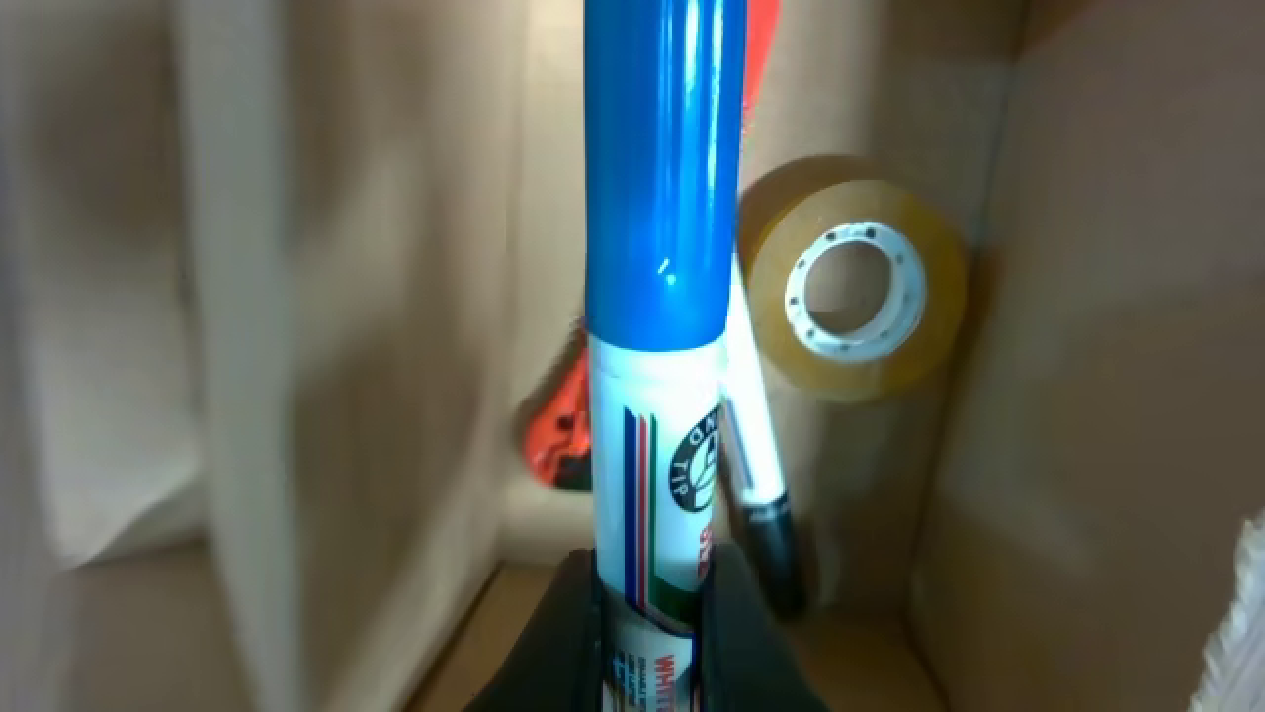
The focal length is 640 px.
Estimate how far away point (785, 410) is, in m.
0.188
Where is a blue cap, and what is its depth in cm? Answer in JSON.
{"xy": [665, 46], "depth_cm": 5.4}
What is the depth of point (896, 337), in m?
0.170
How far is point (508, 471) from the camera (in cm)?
20.2
